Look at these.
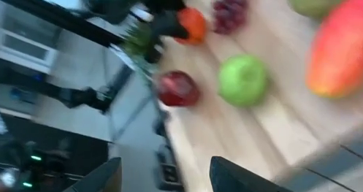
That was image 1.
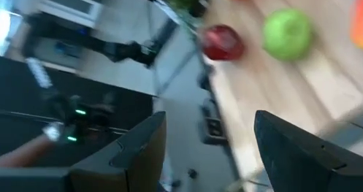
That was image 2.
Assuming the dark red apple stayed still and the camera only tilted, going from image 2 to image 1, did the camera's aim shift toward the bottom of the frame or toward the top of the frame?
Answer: Toward the top of the frame
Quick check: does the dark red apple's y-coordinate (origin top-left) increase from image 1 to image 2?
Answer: No
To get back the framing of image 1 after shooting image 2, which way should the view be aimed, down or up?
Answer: Up
